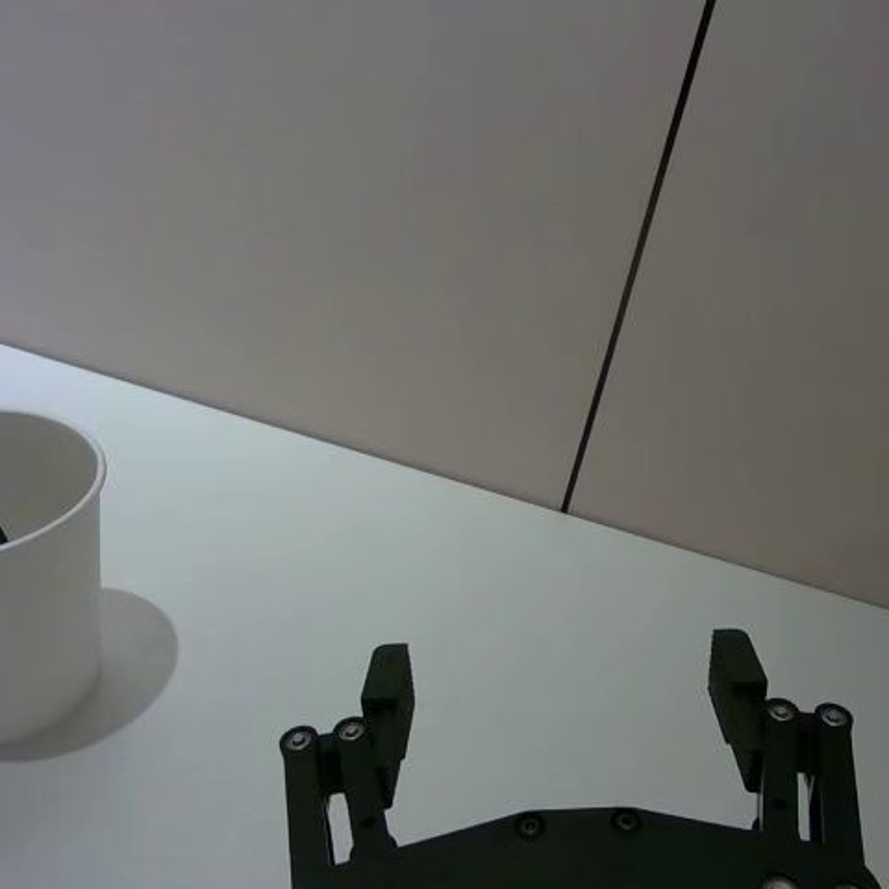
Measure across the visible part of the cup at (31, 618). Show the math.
True size ≈ 13.1 cm
Opposite edges: (31, 413), (31, 736)
Size in pixels = 736 − 413 = 323 px
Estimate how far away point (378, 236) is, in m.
0.417
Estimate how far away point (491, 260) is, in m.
0.412
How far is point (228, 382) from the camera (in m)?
0.492
